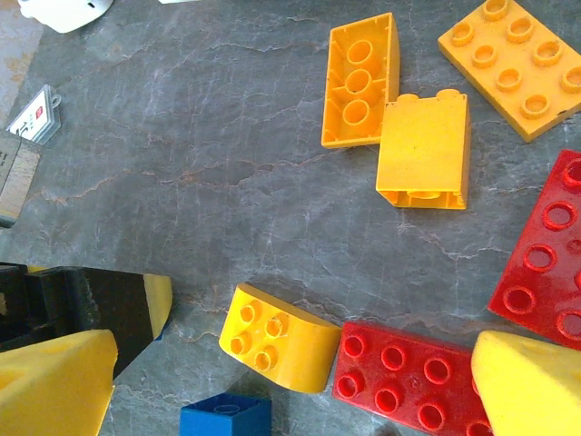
- fingertip offset to the legos seen at column 422, row 150: Right: 4.9 centimetres, up: 3.5 centimetres, forward: 6.6 centimetres.
- gripper lateral delta to the white tag seen at column 34, row 113: Left: 26.6 centimetres.
- the white tag seen at column 34, row 113 depth along approach from the gripper tips: 30.0 centimetres.
